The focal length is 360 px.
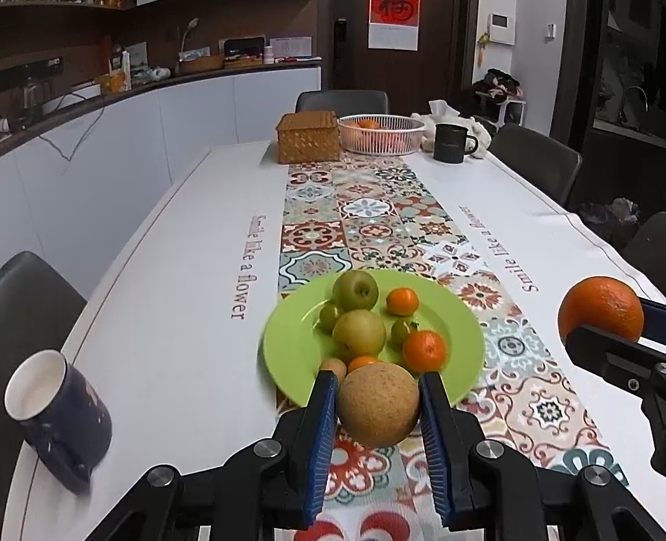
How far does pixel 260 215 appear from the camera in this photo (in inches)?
25.09

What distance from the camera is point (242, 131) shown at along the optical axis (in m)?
1.844

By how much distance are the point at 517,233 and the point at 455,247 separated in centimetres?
14.1

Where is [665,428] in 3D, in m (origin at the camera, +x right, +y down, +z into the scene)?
(0.095, 0.045, 0.063)

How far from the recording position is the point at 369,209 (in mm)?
640

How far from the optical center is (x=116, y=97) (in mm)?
1203

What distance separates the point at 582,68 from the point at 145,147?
89.88 inches

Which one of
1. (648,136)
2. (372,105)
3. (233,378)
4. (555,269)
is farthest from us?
(648,136)

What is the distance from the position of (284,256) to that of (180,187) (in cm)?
45.8

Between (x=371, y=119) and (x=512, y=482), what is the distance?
45.26 inches

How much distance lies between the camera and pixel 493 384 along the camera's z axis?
30.8 centimetres

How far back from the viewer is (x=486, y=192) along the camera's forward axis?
0.719 m

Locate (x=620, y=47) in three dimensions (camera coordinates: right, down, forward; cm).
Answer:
(206.5, -175.9, 166.0)

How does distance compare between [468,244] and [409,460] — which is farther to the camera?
[468,244]

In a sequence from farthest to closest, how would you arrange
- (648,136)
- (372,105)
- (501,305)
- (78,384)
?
(648,136) > (372,105) > (501,305) > (78,384)

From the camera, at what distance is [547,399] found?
0.284 metres

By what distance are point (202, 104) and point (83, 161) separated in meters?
0.881

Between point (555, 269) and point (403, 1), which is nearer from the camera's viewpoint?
point (555, 269)

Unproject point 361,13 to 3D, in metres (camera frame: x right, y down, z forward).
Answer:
(0.126, -1.656, 1.885)

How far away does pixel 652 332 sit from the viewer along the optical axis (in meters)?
0.116

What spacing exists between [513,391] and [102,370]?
17.33 inches

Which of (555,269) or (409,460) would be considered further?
(555,269)

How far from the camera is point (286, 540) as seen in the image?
7.95 inches
